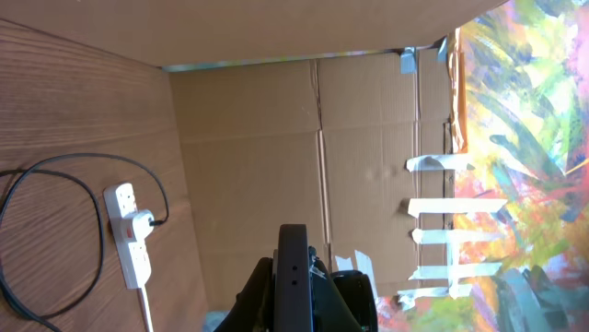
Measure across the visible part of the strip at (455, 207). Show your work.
Real span: about 30.6 cm
Opposite edges: (409, 207), (500, 207)
Span in the image = 500 - 409 = 91 px
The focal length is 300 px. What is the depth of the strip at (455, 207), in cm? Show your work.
Distance from the camera = focal length * real span / span in the image = 300 * 30.6 / 91 = 100.9 cm
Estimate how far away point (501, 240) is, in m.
1.004
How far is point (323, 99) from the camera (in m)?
0.902
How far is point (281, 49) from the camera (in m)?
0.740
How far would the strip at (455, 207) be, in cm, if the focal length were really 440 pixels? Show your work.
Distance from the camera = focal length * real span / span in the image = 440 * 30.6 / 91 = 148.0 cm
